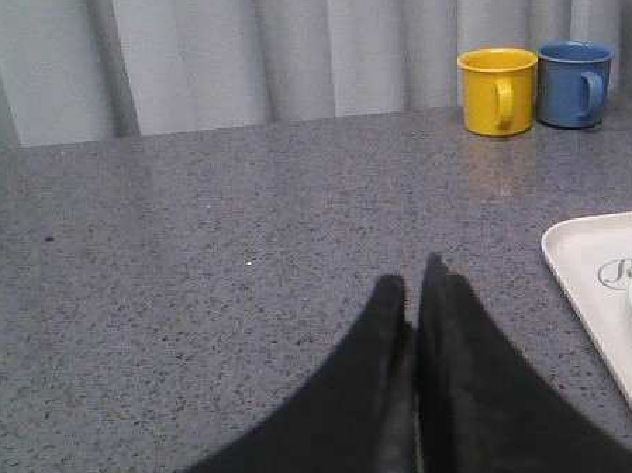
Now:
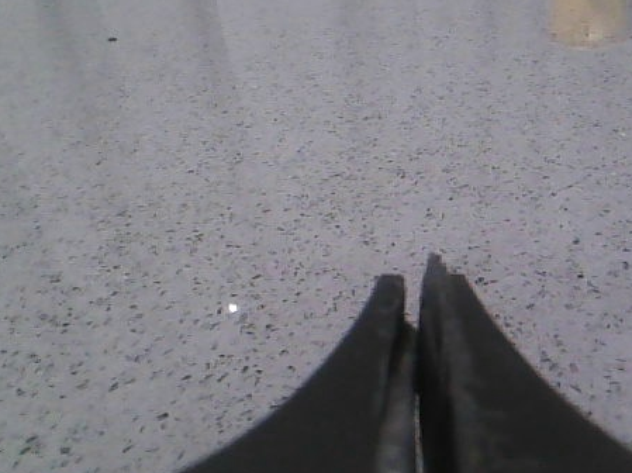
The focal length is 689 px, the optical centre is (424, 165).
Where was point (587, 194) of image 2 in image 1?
hidden
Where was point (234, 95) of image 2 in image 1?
[172, 314]
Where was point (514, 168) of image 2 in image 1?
hidden
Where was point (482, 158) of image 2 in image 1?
hidden
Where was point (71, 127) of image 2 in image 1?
[15, 365]
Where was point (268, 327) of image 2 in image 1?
out of view
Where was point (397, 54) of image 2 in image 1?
[325, 252]
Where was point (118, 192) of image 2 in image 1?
[68, 455]
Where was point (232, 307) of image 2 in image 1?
out of view
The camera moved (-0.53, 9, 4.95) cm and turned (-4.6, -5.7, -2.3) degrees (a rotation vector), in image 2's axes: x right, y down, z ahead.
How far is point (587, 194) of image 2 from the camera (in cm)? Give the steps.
Match in image 1: hidden, so can't triangulate
Depth ≈ 27.3 cm
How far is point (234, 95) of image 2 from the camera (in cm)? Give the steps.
Match in image 1: (172, 314)
Lens distortion: small
With the camera's turn undone = (172, 314) rotated by (4.6, 5.7, 2.3) degrees = (246, 245)
Disparity in y = 245 - 95 = 150 px
Pixels from centre = 245 - 165 = 80 px
Depth = (focal length * move down - pixels from centre * move ahead) / disparity = (689 * 9 - 80 * 4.95) / 150 = (6201 - 396) / 150 = 5805 / 150 = 38.7 cm
